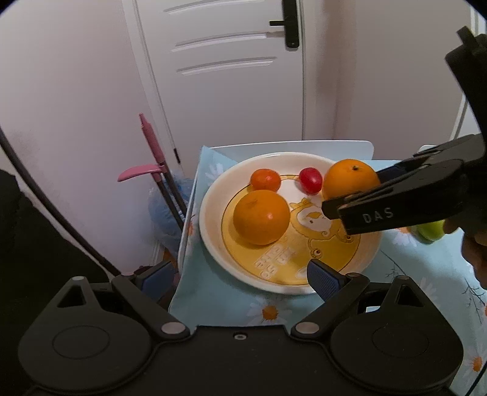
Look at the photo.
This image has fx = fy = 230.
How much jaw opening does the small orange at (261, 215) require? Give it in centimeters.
5.8 centimeters

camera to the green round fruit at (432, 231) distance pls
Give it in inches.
7.8 inches

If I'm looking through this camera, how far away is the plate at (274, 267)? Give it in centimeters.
22.3 centimeters

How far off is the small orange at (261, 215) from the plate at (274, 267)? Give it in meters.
0.055 meters

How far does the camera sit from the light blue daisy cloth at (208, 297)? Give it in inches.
8.1 inches

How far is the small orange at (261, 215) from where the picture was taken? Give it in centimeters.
21.6 centimeters

